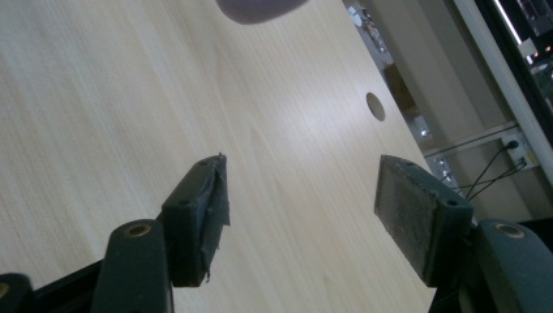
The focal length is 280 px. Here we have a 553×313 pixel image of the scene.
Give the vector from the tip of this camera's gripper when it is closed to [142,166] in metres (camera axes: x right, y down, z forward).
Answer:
(-0.097, -0.002, 0.074)

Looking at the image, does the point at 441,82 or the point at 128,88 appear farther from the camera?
the point at 441,82

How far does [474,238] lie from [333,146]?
27.2 cm

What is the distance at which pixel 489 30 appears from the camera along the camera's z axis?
84.6cm

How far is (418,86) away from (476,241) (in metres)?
1.233

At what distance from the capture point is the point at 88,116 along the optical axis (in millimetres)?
175

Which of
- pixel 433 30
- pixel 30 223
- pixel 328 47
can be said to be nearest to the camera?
pixel 30 223

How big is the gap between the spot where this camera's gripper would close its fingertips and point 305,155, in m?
0.187

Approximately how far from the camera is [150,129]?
7.81 inches

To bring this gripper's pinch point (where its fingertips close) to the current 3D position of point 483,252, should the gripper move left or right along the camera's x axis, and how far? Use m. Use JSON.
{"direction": "right", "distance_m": 0.037}

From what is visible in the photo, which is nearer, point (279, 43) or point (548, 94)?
point (279, 43)

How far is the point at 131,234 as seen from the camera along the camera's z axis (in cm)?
6.5

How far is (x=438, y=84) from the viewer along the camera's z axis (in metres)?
1.095

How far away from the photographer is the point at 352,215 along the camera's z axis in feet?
1.035

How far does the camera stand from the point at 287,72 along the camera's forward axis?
32.7 cm

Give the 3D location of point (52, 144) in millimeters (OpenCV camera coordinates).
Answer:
(-126, -7, 159)

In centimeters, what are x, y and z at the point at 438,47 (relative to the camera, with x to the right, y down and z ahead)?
(62.3, -41.8, 107.0)

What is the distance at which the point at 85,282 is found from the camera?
0.062 metres

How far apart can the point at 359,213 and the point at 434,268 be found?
10.24 inches

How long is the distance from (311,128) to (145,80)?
6.98 inches

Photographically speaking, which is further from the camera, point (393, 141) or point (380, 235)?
point (393, 141)

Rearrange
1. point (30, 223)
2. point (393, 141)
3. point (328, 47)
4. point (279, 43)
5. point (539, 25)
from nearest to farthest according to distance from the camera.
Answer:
point (30, 223) → point (279, 43) → point (328, 47) → point (393, 141) → point (539, 25)

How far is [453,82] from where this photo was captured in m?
1.063

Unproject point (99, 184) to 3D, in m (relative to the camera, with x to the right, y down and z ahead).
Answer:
(-0.104, 0.016, 0.167)

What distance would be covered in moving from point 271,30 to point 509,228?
321 mm

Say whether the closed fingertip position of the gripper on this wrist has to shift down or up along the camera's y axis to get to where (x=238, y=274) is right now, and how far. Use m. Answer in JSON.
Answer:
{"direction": "down", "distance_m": 0.077}

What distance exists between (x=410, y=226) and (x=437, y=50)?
122.7 cm
